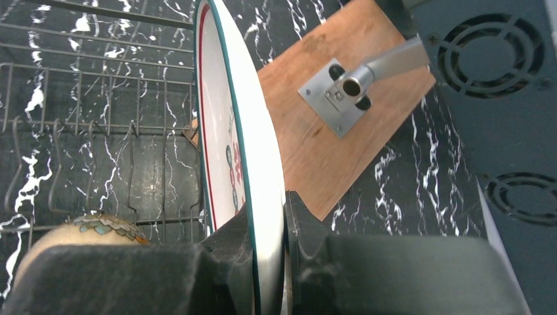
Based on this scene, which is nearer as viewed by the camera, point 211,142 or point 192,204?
point 211,142

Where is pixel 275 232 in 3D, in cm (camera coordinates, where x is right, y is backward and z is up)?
(-0.1, -9.2, -2.3)

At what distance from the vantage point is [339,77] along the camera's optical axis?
413mm

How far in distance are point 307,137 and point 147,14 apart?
279mm

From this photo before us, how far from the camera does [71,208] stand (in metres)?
0.310

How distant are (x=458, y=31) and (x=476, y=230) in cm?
55.2

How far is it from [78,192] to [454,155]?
62.2cm

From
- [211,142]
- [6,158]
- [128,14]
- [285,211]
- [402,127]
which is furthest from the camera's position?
[402,127]

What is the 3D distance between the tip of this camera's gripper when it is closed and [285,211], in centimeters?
4.0

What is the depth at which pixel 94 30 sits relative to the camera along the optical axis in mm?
355

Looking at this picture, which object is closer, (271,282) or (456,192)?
(271,282)

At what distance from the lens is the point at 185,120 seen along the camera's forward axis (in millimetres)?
375

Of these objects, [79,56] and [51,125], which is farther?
[79,56]

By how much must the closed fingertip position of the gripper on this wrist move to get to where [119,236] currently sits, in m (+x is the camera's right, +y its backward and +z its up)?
(-0.145, -0.111, -0.051)

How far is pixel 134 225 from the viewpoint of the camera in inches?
11.94

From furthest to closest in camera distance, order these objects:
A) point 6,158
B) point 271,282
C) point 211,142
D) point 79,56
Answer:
point 79,56, point 6,158, point 211,142, point 271,282

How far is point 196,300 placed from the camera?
3.9 cm

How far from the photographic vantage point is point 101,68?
1.147ft

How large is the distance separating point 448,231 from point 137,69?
1.859 ft

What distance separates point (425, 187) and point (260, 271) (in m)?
0.504

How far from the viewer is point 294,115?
1.388ft

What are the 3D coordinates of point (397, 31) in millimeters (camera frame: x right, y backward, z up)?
(229, -544, 248)

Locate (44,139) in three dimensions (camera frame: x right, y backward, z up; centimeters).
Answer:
(-26.1, -31.3, 2.3)

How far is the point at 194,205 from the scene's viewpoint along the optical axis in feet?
1.171

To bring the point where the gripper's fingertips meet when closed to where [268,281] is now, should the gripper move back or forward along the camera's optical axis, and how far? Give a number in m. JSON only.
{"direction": "back", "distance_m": 0.063}

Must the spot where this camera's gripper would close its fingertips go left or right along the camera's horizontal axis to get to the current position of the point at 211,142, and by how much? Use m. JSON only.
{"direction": "left", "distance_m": 0.053}

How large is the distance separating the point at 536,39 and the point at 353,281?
125 mm
